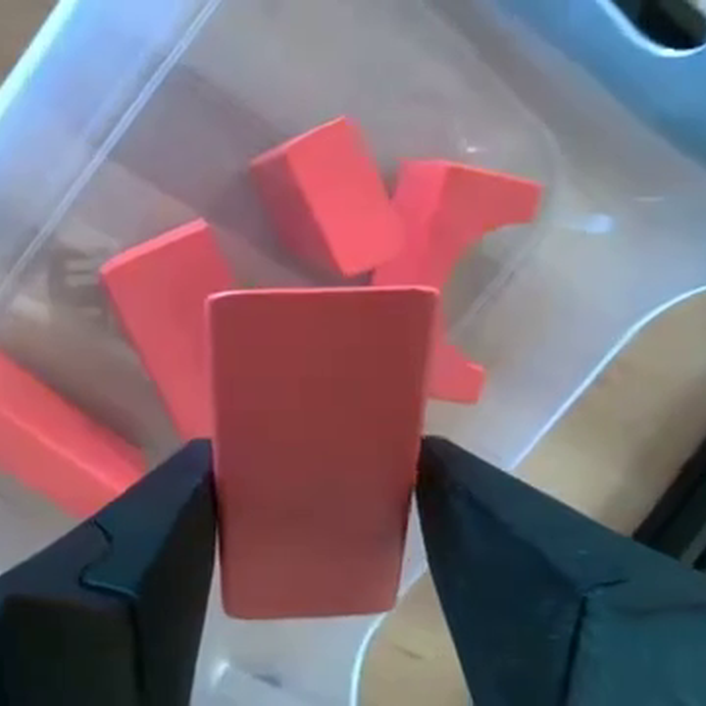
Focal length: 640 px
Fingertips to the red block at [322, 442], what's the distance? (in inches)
roughly 0.7 in
